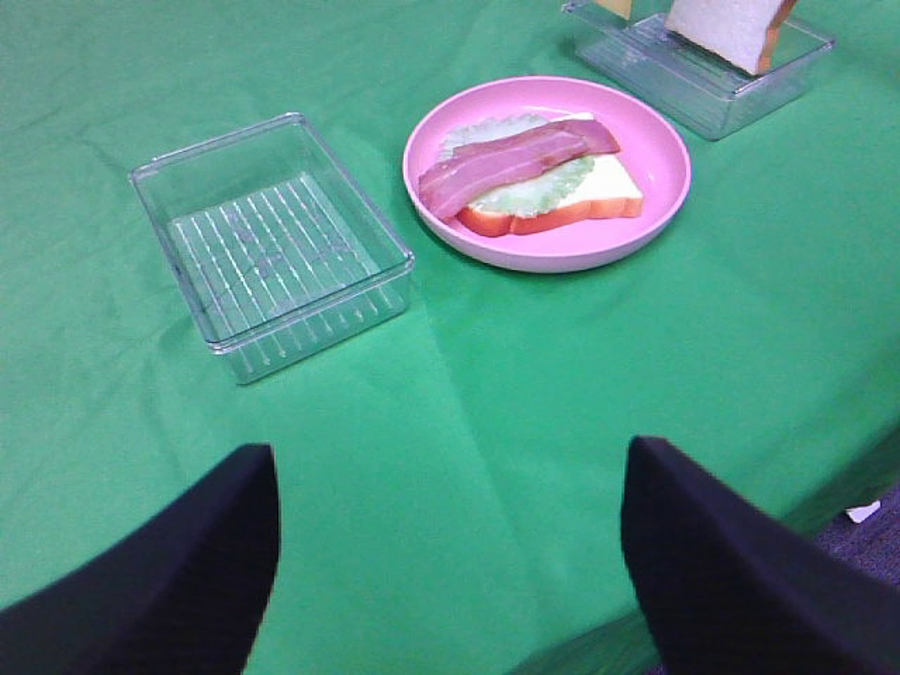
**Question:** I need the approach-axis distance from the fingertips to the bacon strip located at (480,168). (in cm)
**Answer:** 41.2 centimeters along the approach axis.

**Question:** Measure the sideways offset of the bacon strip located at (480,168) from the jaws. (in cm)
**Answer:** About 3.0 centimeters to the right.

